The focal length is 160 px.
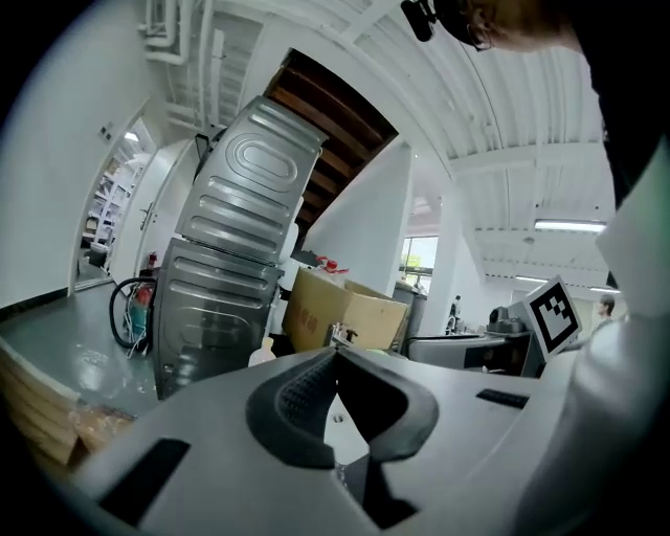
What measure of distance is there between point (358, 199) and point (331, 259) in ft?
2.506

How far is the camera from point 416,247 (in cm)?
493.5

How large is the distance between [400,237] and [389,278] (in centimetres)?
34.8

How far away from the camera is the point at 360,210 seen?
163.1 cm

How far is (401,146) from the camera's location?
1355 mm

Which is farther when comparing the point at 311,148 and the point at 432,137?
the point at 432,137

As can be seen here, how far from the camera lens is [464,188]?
5.632ft

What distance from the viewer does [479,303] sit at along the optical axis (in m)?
4.665

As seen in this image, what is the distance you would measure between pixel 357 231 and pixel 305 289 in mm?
942

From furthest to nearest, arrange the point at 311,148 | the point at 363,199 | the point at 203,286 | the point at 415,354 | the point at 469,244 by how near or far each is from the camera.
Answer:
the point at 469,244, the point at 363,199, the point at 311,148, the point at 203,286, the point at 415,354

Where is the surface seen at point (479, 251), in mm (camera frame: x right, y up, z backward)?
(3684, 448, -3179)

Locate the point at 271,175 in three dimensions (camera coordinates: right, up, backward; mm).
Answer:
(-294, 440, -647)

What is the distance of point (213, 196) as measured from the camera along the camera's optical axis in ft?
1.699

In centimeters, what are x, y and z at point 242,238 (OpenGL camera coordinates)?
(-39.4, 13.4, -61.5)

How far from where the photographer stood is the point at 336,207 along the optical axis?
207.5cm

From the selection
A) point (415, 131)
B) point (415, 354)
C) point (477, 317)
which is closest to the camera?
point (415, 354)

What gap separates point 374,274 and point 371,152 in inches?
52.84

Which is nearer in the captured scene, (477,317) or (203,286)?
(203,286)

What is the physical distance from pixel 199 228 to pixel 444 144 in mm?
2250

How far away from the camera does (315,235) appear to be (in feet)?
7.711

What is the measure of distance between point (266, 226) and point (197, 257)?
0.320 meters

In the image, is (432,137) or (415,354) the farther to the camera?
(432,137)

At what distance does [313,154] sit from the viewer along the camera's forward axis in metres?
0.750
